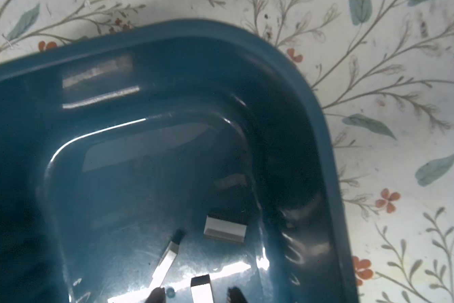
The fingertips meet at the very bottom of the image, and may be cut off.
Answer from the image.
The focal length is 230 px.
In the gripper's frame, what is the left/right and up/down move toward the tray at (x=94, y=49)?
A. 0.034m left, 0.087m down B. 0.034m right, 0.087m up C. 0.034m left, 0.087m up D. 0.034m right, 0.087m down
C
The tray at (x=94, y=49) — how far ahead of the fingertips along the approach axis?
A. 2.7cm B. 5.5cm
A
